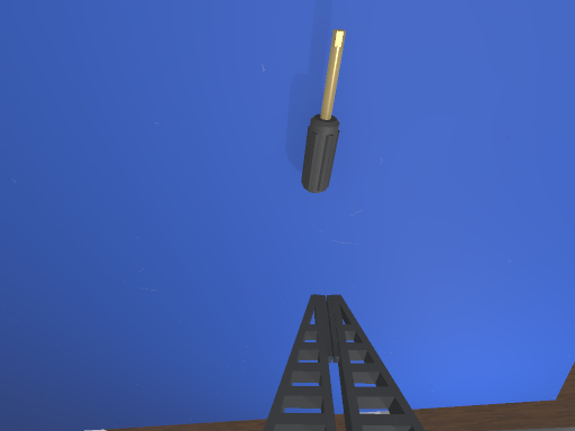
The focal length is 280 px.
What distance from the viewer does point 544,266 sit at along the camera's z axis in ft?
1.194

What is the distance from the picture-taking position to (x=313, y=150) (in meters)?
0.249

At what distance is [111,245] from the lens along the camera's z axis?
381 mm

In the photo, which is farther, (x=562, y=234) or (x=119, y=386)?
(x=119, y=386)

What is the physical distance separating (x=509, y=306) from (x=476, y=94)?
0.351 metres

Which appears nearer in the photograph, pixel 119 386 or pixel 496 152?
pixel 496 152

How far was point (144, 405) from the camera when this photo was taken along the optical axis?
821mm

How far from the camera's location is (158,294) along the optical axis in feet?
1.478

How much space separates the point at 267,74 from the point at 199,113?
7.3 cm

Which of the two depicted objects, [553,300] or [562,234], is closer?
[562,234]

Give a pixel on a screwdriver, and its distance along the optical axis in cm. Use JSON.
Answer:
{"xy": [323, 127], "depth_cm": 23.4}

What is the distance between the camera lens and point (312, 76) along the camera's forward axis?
0.234 metres

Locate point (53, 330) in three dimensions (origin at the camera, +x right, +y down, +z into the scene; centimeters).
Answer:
(-45.7, 22.5, 54.9)

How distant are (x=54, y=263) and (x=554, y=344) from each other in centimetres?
82.0

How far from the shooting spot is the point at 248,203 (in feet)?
1.060

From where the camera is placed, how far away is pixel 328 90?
223mm

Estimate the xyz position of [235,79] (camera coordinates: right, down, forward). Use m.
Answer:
(-0.044, -0.116, 0.238)

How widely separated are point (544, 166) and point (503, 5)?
16.1 cm
